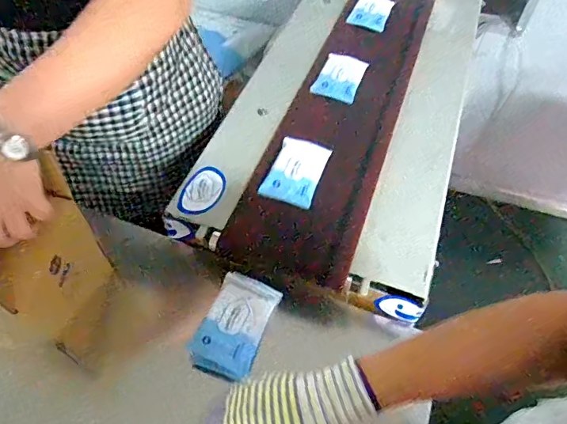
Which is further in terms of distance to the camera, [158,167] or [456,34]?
[456,34]

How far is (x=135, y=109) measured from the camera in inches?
29.95

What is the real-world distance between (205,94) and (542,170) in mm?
688

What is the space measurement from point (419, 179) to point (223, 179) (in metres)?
0.331

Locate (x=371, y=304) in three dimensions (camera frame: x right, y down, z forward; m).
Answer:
(0.140, 0.147, 0.719)

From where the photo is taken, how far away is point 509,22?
163.2 cm

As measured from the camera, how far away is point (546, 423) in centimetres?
77.4

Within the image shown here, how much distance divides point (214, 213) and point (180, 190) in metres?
0.068

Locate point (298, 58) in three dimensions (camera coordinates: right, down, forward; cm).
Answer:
(3.6, -35.7, 104.4)

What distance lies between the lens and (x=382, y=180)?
2.555 ft

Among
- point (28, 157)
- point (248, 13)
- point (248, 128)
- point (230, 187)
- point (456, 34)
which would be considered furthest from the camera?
point (248, 13)

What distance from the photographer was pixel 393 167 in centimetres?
78.6

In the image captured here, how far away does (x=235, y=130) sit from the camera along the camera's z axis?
0.844m

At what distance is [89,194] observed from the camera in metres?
0.874

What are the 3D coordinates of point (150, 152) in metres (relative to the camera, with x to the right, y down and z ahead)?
(-0.251, -0.112, 0.848)

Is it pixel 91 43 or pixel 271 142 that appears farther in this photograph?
pixel 271 142

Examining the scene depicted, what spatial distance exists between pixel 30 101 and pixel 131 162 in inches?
16.22

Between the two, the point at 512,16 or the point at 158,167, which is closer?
the point at 158,167

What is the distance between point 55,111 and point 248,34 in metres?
1.389

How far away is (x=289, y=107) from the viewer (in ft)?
2.987

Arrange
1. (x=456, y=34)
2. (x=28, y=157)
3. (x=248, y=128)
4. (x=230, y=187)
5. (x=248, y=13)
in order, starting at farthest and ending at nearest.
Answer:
(x=248, y=13), (x=456, y=34), (x=248, y=128), (x=230, y=187), (x=28, y=157)

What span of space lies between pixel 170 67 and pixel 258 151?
0.679ft

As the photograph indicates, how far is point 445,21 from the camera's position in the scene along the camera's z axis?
1.497 meters
